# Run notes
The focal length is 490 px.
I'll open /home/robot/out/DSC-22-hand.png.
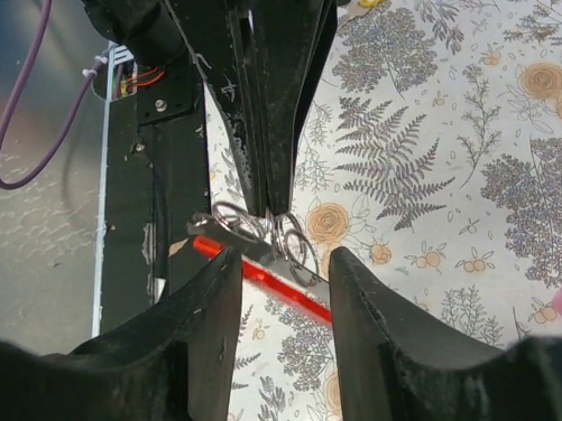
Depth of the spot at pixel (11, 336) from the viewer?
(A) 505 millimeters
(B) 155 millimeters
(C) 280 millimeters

(A) 505 millimeters

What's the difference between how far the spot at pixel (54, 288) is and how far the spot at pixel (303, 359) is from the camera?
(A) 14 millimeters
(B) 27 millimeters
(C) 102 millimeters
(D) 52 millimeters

(C) 102 millimeters

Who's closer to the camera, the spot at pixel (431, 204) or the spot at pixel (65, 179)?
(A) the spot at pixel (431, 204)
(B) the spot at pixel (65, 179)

(A) the spot at pixel (431, 204)

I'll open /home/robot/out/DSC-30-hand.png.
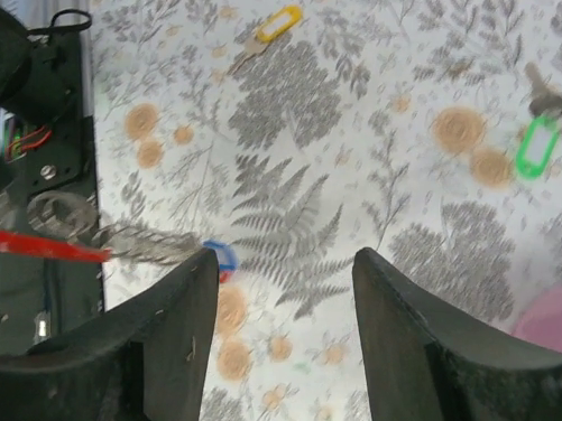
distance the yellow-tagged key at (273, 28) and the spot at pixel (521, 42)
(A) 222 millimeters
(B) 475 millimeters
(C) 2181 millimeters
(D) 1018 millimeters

(A) 222 millimeters

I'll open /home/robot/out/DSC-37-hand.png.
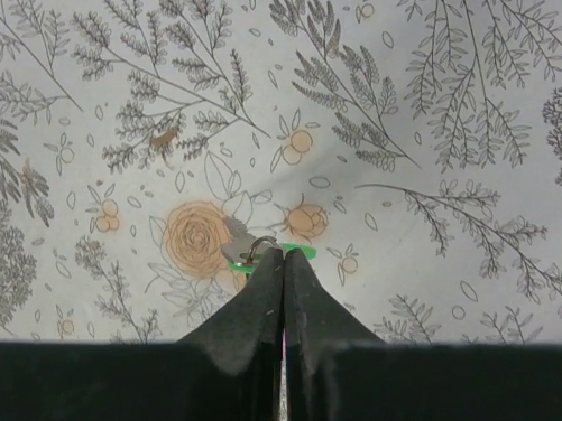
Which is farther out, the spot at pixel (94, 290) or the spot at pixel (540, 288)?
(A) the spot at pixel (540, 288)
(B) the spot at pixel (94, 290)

(B) the spot at pixel (94, 290)

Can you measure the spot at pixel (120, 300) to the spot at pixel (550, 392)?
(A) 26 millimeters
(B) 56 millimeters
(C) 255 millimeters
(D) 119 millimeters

(C) 255 millimeters

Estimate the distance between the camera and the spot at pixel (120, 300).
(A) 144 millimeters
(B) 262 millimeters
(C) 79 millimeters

(B) 262 millimeters

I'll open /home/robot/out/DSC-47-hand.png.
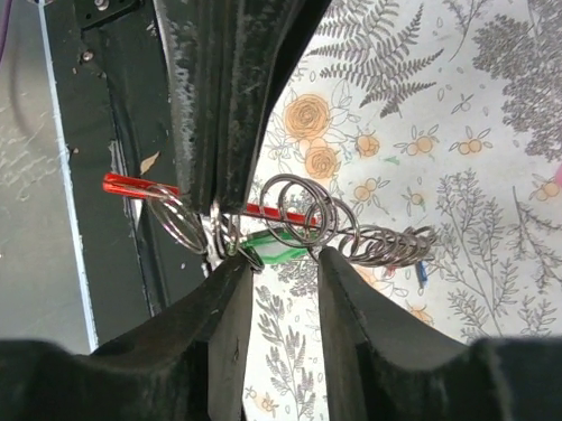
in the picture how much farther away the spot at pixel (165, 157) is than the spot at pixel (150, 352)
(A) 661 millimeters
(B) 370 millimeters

(B) 370 millimeters

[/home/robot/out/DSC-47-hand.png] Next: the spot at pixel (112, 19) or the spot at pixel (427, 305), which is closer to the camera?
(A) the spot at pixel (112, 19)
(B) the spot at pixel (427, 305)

(B) the spot at pixel (427, 305)

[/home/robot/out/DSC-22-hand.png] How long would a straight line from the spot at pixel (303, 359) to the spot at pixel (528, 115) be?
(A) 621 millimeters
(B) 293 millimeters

(B) 293 millimeters

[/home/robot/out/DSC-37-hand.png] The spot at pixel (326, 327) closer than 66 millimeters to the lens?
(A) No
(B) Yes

(A) No

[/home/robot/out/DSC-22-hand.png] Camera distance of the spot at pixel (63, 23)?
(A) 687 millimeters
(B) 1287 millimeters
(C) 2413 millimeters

(A) 687 millimeters

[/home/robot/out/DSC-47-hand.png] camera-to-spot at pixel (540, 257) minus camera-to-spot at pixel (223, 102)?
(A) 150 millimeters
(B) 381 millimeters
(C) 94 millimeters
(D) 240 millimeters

(D) 240 millimeters

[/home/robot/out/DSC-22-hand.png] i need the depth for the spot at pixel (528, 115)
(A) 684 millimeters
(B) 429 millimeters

(B) 429 millimeters

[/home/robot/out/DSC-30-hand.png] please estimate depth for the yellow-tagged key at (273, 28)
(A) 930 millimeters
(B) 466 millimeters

(B) 466 millimeters

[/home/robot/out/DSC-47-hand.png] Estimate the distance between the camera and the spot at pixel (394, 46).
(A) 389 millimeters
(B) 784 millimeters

(A) 389 millimeters

